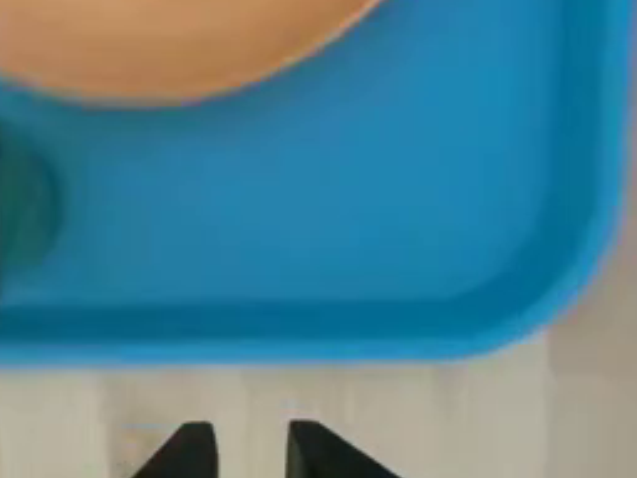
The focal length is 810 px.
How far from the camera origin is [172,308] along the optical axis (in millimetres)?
338

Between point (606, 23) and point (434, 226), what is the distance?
4.08 inches

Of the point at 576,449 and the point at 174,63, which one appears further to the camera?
the point at 576,449

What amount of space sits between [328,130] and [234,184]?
4.5 centimetres

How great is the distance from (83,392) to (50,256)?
2.40 inches

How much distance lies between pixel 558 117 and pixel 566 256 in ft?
0.19

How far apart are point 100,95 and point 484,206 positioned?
0.546 feet

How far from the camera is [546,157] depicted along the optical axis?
1.190 ft

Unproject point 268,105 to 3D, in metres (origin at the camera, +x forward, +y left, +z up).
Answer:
(0.343, 0.022, 0.055)

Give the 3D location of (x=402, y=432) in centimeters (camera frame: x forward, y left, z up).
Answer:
(35.8, -3.6, -8.5)

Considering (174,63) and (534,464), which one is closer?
(174,63)

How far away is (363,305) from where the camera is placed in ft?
1.15

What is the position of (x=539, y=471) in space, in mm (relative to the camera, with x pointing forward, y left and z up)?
(369, -95, -104)

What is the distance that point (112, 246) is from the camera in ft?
1.09

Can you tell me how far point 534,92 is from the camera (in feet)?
1.19

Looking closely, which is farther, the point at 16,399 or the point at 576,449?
the point at 576,449

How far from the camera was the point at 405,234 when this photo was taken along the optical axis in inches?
13.94

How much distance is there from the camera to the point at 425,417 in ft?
1.18

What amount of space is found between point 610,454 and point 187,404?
18.8 cm

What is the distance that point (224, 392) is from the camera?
34.4 cm

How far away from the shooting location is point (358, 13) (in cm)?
31.5
